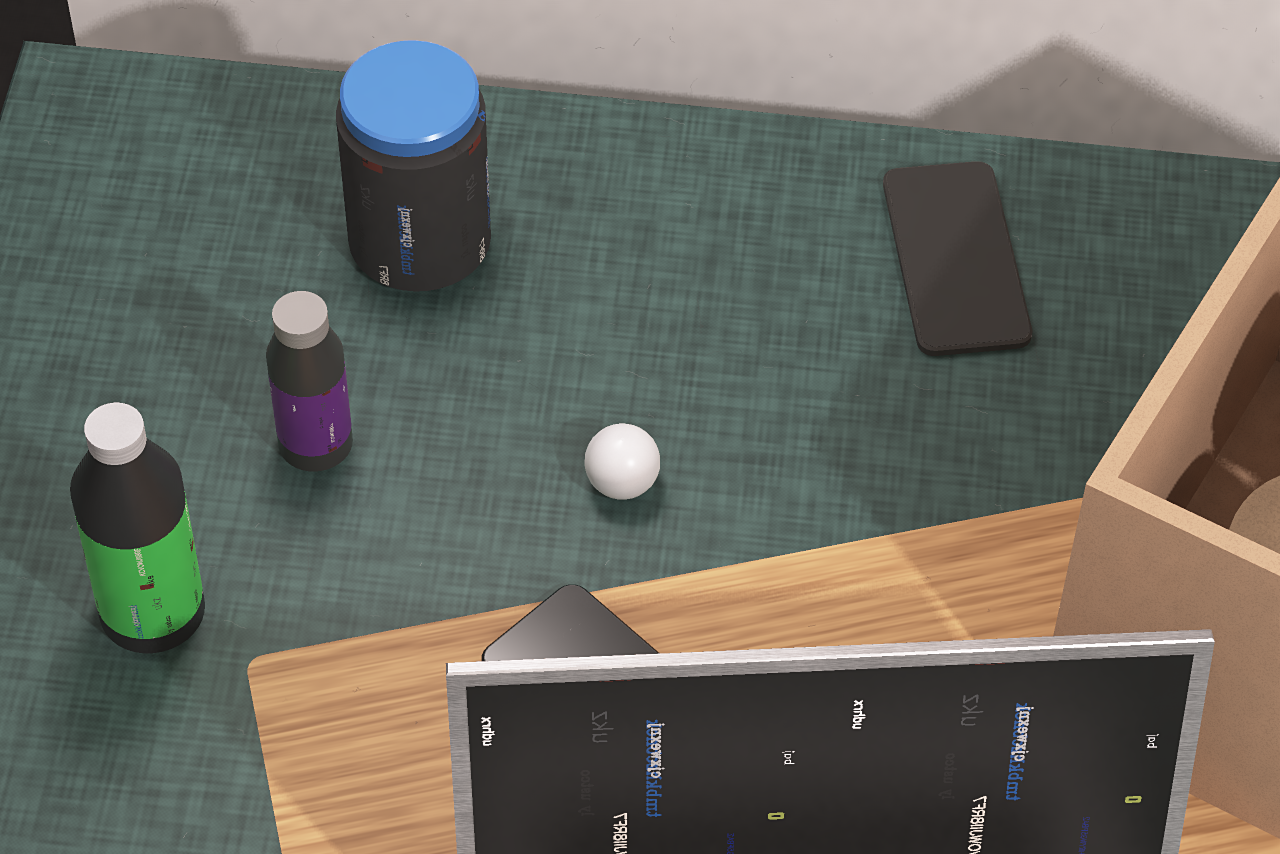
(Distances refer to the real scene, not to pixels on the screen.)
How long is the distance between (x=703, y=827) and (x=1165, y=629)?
0.838 feet

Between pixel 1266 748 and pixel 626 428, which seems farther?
pixel 626 428

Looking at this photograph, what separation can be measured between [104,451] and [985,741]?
18.40 inches

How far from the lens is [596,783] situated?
1528mm

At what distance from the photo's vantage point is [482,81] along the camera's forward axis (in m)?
2.17

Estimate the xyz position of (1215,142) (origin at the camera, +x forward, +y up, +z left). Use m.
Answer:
(2.127, 0.190, -0.385)

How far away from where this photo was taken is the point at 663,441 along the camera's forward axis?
1831mm

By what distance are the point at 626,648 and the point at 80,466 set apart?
0.31 m

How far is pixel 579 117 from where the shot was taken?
1977 millimetres

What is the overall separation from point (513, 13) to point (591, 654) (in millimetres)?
547

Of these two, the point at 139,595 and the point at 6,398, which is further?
the point at 6,398

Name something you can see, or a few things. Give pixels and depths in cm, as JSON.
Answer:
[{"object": "phone", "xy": [956, 259], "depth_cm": 190.2}, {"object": "jar", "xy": [414, 165], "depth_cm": 179.7}]

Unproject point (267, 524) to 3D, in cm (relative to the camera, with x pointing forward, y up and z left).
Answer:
(179.4, -5.5, 21.0)

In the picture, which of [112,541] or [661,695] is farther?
[112,541]

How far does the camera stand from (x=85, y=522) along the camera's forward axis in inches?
65.11

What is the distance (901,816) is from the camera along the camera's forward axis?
61.33 inches

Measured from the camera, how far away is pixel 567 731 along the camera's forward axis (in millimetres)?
1503

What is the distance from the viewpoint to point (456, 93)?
1.80 meters
